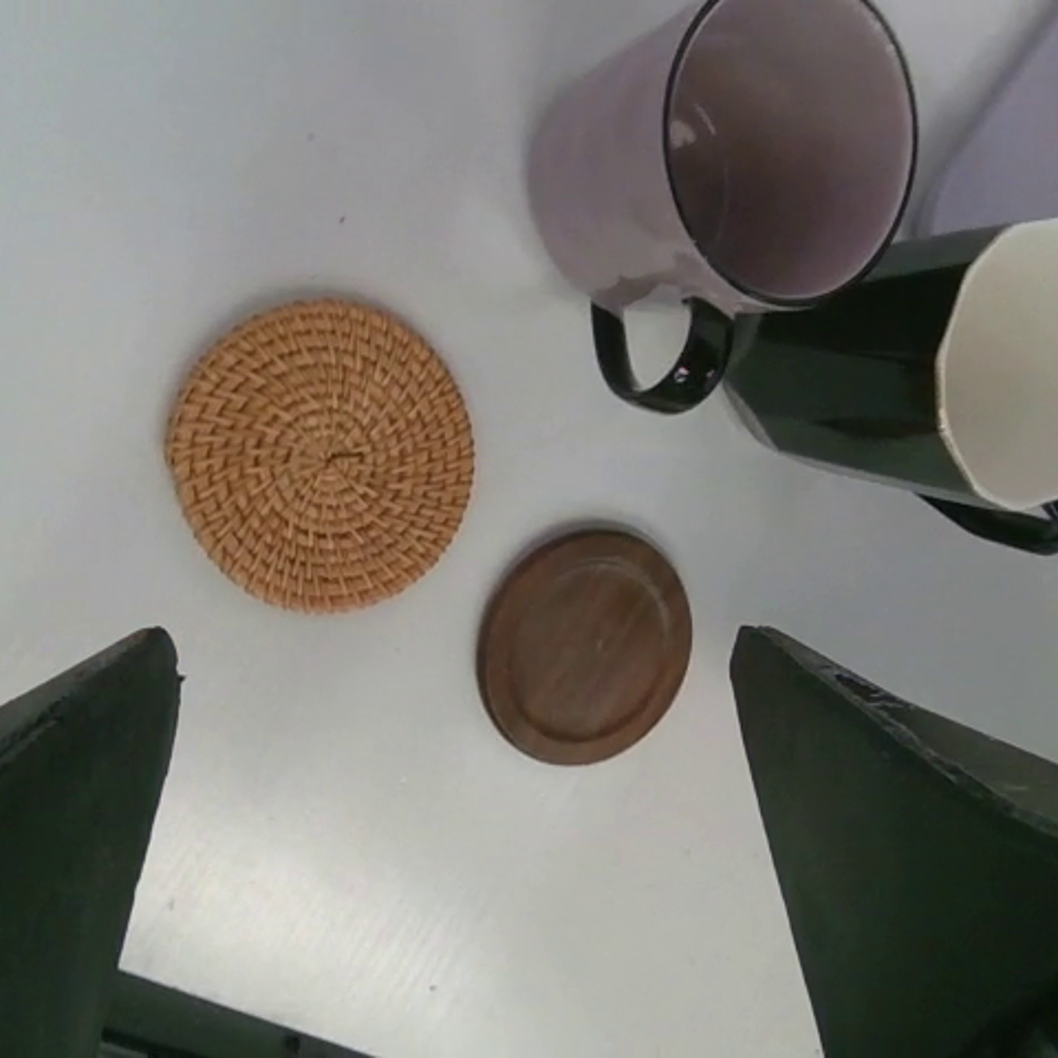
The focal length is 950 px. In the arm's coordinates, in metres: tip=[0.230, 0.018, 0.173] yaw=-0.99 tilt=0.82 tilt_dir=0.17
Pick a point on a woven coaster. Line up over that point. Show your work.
Woven coaster: pixel (320, 435)
Going straight down, the gripper lands at: (255, 523)
Offset right in the picture ~ 0.022 m
Offset up in the picture ~ 0.028 m
Picture right, in the arm's axes = (cos(yaw), sin(yaw)) = (cos(-0.99), sin(-0.99)) = (0.549, -0.836)
Picture up, in the arm's axes = (-sin(yaw), cos(yaw)) = (0.836, 0.549)
Move = offset right * picture right + offset up * picture up = 0.022 * (0.549, -0.836) + 0.028 * (0.836, 0.549) = (0.035, -0.003) m
Target = tip + move = (0.230, 0.018) + (0.035, -0.003) = (0.265, 0.015) m
Length of the move = sqrt(0.035**2 + (-0.003)**2) = 0.035 m
Lined up to begin with (within 0.02 m)? 0.035 >= 0.02, so no
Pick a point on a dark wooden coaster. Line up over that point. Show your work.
Dark wooden coaster: pixel (587, 627)
Going straight down, the gripper lands at: (255, 523)
Offset right in the picture ~ 0.121 m
Offset up in the picture ~ -0.046 m
Picture right, in the arm's axes = (cos(yaw), sin(yaw)) = (cos(-0.99), sin(-0.99)) = (0.549, -0.836)
Picture up, in the arm's axes = (-sin(yaw), cos(yaw)) = (0.836, 0.549)
Move = offset right * picture right + offset up * picture up = 0.121 * (0.549, -0.836) + (-0.046) * (0.836, 0.549) = (0.028, -0.126) m
Target = tip + move = (0.230, 0.018) + (0.028, -0.126) = (0.258, -0.108) m
Length of the move = sqrt(0.028**2 + (-0.126)**2) = 0.129 m
Lined up to begin with (within 0.02 m)? 0.129 >= 0.02, so no
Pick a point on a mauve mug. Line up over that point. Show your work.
Mauve mug: pixel (724, 148)
Going straight down, the gripper lands at: (255, 523)
Offset right in the picture ~ 0.166 m
Offset up in the picture ~ 0.125 m
Picture right, in the arm's axes = (cos(yaw), sin(yaw)) = (cos(-0.99), sin(-0.99)) = (0.549, -0.836)
Picture up, in the arm's axes = (-sin(yaw), cos(yaw)) = (0.836, 0.549)
Move = offset right * picture right + offset up * picture up = 0.166 * (0.549, -0.836) + 0.125 * (0.836, 0.549) = (0.196, -0.070) m
Target = tip + move = (0.230, 0.018) + (0.196, -0.070) = (0.426, -0.052) m
Length of the move = sqrt(0.196**2 + (-0.070)**2) = 0.208 m
Lined up to begin with (within 0.02 m)? 0.208 >= 0.02, so no
